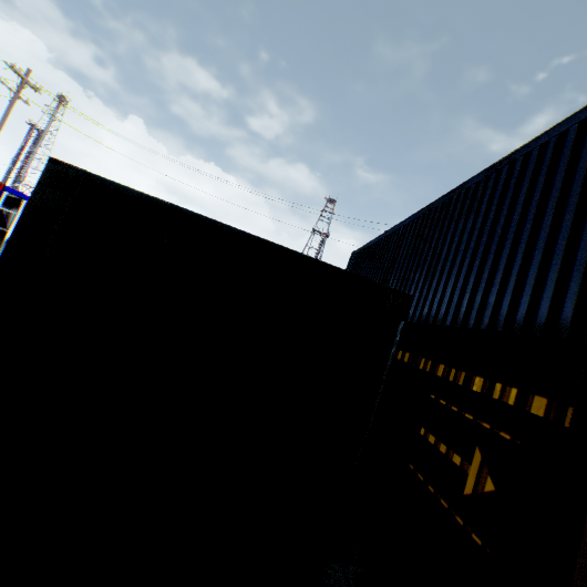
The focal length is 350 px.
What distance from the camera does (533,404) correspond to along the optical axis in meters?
3.09

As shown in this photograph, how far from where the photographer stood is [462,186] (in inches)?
248

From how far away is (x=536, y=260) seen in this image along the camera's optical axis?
3.76 meters

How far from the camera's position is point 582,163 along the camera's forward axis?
3547mm

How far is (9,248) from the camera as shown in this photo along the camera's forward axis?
2331 mm

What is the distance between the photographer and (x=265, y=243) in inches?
96.9

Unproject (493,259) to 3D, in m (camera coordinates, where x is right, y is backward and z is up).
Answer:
(2.71, -4.58, 0.46)

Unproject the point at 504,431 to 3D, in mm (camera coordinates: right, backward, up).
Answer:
(2026, -3327, -1310)

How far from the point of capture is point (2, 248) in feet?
22.6

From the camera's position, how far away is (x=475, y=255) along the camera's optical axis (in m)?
5.11

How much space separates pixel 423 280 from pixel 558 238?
10.3 ft

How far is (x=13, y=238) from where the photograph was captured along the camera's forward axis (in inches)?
91.9

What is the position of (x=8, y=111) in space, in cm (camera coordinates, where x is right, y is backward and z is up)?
(-1418, -1829, 917)

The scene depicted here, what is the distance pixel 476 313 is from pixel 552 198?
1632mm
